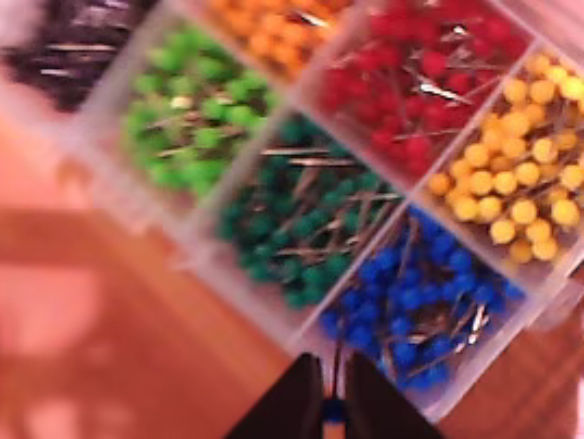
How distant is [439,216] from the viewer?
157 mm

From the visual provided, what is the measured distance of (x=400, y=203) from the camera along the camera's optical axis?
16.1 centimetres

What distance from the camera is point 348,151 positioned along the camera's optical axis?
16.3 centimetres

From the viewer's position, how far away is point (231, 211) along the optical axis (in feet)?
0.544

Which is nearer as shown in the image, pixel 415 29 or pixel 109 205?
pixel 415 29

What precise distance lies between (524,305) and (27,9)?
0.098 metres

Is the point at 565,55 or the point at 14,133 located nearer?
the point at 565,55

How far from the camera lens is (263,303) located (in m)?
0.169

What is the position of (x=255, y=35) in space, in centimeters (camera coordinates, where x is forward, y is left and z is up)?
(16.3, 0.6, 3.1)

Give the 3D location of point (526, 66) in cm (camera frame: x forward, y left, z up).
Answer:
(15.6, -3.8, 2.5)

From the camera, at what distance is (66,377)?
0.614 feet

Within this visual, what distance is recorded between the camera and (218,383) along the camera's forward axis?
0.594ft

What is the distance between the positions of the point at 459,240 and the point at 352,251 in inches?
0.71

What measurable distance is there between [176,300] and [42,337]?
28mm

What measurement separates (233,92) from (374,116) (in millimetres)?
24

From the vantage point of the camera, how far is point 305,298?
0.165 meters
